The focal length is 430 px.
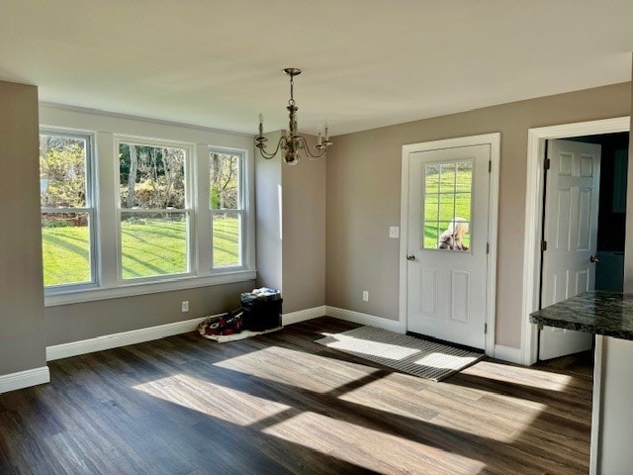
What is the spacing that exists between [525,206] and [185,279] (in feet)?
11.7

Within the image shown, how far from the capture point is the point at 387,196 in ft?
16.0

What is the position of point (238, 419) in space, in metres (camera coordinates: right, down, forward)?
(-0.52, 1.21, 2.84)

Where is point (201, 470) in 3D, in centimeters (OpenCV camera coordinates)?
(-61, 124, 227)

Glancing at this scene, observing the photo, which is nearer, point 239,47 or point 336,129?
point 239,47

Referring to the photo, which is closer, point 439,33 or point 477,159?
point 439,33

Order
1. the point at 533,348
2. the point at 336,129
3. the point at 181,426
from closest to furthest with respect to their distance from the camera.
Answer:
1. the point at 181,426
2. the point at 533,348
3. the point at 336,129

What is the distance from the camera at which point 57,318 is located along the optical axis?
393cm

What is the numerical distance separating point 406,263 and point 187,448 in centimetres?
300

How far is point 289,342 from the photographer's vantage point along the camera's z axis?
4488 mm

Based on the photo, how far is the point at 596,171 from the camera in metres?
4.08

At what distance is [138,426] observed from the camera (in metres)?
2.74

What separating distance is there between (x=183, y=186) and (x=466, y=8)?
362 centimetres

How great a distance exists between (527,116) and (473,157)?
1.92 ft

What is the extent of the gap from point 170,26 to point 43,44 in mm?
852

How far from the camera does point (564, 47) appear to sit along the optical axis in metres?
2.51

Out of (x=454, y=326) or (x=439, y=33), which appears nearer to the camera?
(x=439, y=33)

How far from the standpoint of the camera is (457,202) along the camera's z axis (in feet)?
14.0

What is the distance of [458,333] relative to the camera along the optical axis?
4.32 metres

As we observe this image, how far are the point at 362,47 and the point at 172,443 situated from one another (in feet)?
8.51

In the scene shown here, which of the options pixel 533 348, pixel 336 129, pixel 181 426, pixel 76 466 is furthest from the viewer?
pixel 336 129

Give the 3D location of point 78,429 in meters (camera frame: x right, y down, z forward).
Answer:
(-1.50, 1.22, 2.69)

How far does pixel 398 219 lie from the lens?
15.7 ft
